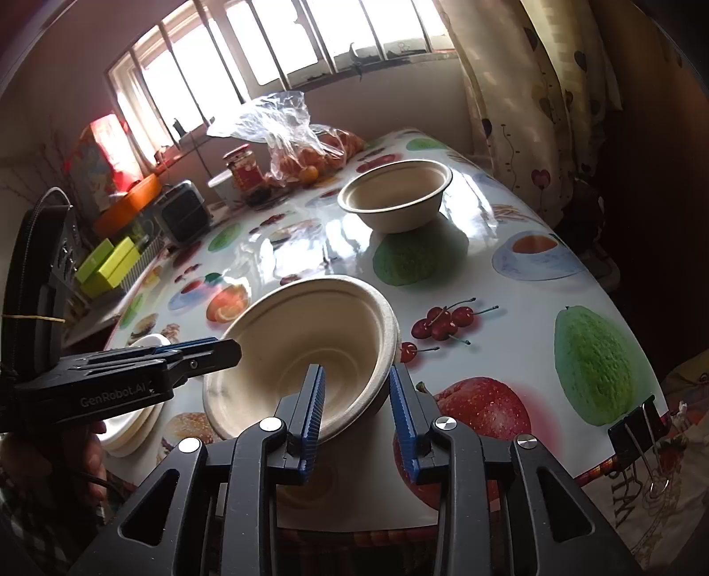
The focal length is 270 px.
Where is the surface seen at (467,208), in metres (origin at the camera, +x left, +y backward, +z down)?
(-0.131, -0.282, -0.107)

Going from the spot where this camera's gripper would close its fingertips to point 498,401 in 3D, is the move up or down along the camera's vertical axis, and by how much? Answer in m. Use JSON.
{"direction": "down", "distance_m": 0.025}

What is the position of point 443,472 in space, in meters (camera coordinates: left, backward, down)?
(-0.026, -0.063, 0.049)

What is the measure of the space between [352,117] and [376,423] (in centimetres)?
74.4

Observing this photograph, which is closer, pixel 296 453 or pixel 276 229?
pixel 296 453

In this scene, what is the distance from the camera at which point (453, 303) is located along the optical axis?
0.205m

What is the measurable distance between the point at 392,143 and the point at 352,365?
552 mm

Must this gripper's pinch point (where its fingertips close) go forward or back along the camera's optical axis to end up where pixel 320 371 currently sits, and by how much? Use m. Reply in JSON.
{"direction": "back", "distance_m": 0.018}

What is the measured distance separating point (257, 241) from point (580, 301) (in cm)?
42.1

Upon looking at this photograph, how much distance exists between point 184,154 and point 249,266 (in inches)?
27.10

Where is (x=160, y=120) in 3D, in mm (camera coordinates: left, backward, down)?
(652, -591, -611)

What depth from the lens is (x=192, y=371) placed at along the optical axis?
129 mm

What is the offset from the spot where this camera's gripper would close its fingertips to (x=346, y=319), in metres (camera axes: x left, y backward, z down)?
(0.006, -0.057, -0.024)

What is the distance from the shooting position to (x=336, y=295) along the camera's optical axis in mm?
189

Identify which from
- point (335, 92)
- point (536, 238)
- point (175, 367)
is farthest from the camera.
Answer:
point (335, 92)

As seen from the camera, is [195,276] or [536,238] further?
[195,276]

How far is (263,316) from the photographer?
0.649ft

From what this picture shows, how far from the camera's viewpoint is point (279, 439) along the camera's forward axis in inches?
2.81

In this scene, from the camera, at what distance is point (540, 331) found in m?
0.158

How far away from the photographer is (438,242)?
261mm

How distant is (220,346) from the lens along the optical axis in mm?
154

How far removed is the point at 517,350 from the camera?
15.8 cm

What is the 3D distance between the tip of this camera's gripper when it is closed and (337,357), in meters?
0.062

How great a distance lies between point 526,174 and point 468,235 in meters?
0.340

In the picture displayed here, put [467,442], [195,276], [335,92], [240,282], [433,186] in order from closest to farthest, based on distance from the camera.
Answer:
[467,442] < [433,186] < [240,282] < [195,276] < [335,92]

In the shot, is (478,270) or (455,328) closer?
(455,328)

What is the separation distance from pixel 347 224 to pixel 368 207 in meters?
0.040
